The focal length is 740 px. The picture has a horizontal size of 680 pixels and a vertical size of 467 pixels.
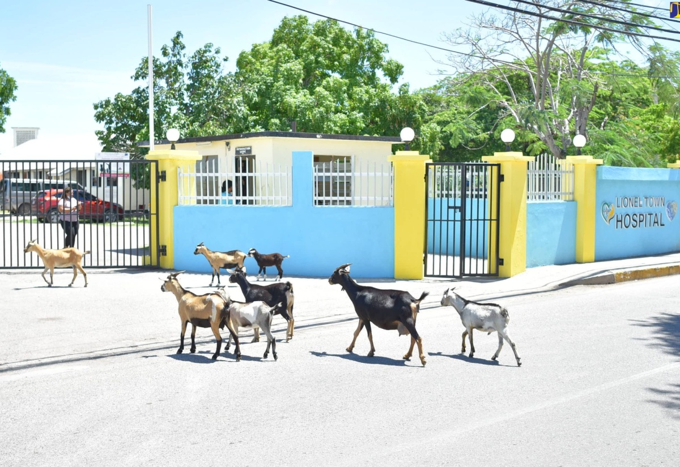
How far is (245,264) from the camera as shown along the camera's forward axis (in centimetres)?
1459

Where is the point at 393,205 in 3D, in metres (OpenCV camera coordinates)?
(1.03, -0.55, 14.25)

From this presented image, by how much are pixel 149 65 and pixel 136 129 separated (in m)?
7.63

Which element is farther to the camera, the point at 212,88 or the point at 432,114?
the point at 432,114

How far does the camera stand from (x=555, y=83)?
3469cm

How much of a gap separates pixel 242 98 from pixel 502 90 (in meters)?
14.3

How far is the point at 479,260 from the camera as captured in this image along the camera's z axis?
17.0m

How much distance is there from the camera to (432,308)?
38.1 ft

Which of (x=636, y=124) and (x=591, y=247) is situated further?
(x=636, y=124)

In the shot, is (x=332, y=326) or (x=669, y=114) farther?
(x=669, y=114)

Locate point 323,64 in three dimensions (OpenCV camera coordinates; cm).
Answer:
(-85, -884, 3872)

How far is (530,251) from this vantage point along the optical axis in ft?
51.1

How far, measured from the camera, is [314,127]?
33312 millimetres

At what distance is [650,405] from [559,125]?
26.5 metres

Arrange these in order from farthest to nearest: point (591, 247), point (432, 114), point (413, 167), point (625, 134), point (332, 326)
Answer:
point (432, 114), point (625, 134), point (591, 247), point (413, 167), point (332, 326)

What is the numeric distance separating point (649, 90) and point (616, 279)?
19514mm

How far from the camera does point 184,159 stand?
49.5 feet

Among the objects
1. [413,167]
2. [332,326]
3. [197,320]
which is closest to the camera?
[197,320]

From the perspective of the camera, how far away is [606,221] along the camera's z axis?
1708cm

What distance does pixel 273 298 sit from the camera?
8.55 m

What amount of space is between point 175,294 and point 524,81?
33.3 meters

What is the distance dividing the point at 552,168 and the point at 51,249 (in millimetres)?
10407

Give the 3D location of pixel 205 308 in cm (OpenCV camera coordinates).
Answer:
(-139, 78, 770)
